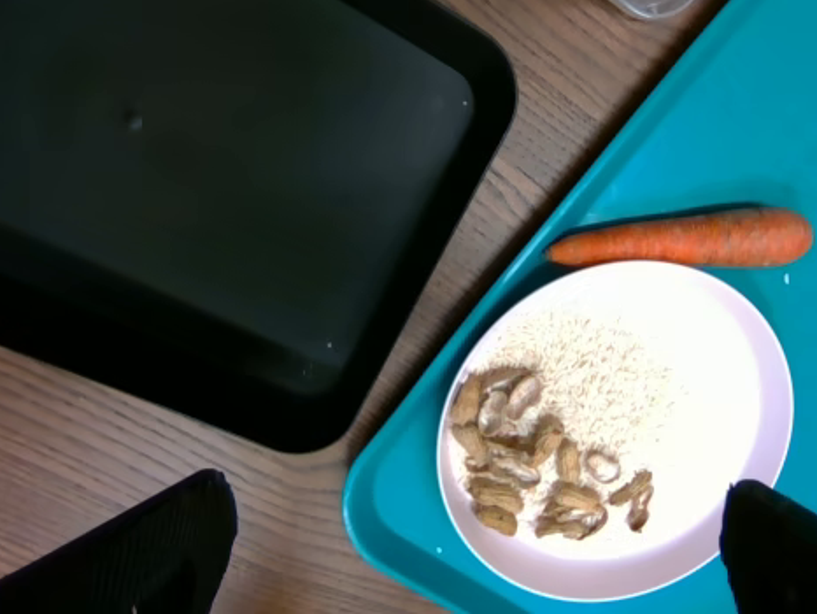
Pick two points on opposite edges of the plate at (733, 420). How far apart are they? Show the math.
True size ≈ 18.8 cm
Edge pixels: (498, 573), (725, 285)
Size in pixels = √((725 − 498)² + (573 − 285)²) = 367 px
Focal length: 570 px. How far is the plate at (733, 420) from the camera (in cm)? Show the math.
Distance from the camera = focal length × true size / size in pixels = 570 × 18.8 / 367 = 29.2 cm
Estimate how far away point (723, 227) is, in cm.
26.9
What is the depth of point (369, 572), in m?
0.305
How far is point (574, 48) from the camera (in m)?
0.255
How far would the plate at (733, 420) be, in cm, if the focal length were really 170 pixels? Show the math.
Distance from the camera = focal length × true size / size in pixels = 170 × 18.8 / 367 = 8.7 cm
